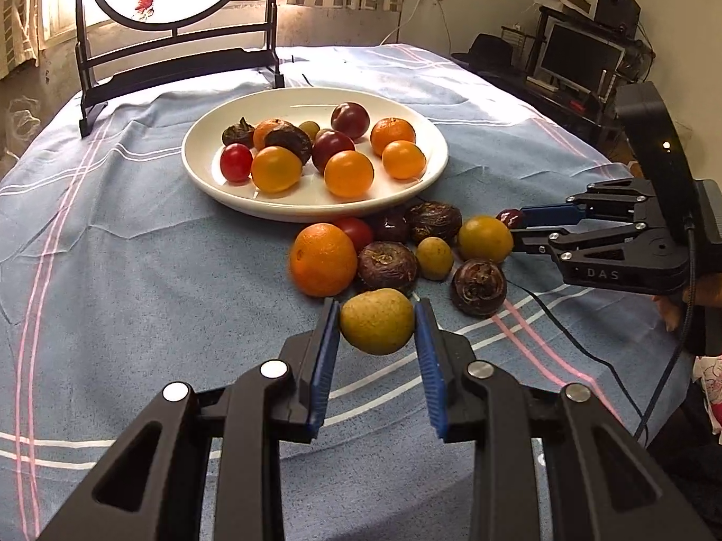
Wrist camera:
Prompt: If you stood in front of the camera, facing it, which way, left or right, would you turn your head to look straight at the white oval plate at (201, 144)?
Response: Right.

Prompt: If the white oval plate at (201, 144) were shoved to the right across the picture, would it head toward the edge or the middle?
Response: The middle.

